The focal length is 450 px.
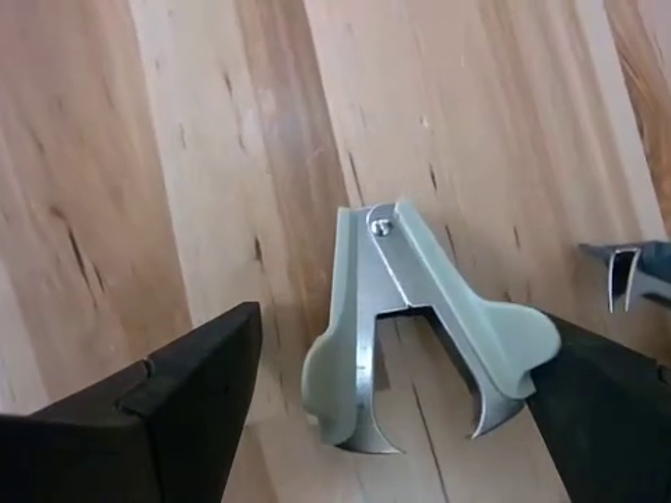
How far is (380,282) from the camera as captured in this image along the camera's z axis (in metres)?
0.098

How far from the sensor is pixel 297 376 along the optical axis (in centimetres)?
11.3

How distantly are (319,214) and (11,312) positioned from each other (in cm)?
7.6

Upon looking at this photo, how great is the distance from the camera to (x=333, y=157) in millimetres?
120

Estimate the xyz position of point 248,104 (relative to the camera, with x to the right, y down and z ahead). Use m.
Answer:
(-0.023, -0.039, 0.119)

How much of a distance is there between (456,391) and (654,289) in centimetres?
5.2

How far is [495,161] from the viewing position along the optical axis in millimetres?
126

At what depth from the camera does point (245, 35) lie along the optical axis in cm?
12.1

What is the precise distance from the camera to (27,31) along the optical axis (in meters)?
0.115

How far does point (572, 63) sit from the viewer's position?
132 millimetres

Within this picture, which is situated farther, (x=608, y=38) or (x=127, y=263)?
(x=608, y=38)

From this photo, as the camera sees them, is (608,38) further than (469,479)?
Yes

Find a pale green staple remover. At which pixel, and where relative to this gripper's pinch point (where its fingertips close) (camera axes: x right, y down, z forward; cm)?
(453, 296), offset (1.2, -1.0, -1.4)

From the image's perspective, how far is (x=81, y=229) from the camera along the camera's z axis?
111mm

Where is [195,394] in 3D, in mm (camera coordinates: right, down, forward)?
(-22, 23, 71)

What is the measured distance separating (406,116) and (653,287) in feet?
0.241

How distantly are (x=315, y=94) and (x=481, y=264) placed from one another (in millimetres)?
64
